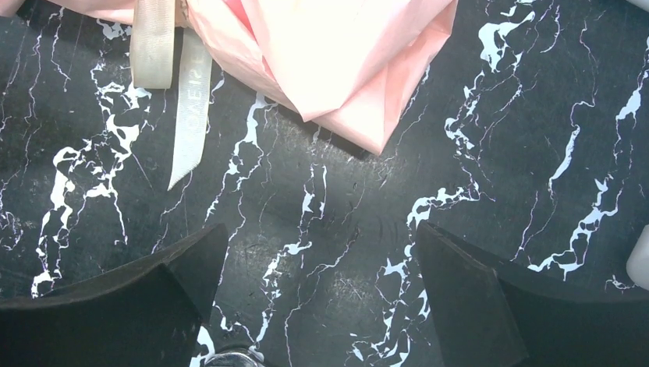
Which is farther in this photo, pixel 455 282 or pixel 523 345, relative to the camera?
pixel 455 282

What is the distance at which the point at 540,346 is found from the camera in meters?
0.064

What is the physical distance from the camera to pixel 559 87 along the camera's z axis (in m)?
0.275

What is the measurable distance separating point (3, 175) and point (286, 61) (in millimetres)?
256

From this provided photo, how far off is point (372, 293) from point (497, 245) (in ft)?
0.362

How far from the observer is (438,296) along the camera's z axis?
0.120m

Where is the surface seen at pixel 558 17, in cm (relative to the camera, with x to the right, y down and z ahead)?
(19.0, -13.5, 27.3)

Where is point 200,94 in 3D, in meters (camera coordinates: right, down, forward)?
(-0.099, -0.071, 0.270)

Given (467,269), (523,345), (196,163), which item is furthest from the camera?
(196,163)

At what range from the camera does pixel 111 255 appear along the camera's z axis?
0.896ft

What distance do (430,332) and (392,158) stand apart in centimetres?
14.7

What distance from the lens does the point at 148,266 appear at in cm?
9.4

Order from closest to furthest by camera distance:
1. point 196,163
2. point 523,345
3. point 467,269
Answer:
point 523,345 → point 467,269 → point 196,163

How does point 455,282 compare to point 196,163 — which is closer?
point 455,282

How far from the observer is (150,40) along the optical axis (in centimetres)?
22.5

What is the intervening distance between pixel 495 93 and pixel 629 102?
0.366 ft

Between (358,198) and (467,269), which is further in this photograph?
(358,198)

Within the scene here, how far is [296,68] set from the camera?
197 mm

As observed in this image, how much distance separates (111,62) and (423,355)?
0.349 metres

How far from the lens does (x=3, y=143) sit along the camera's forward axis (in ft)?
0.885

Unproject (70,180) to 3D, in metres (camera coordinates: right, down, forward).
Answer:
(-0.205, -0.002, 0.271)

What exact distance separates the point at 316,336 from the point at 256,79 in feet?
0.673

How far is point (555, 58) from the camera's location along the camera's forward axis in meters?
0.274
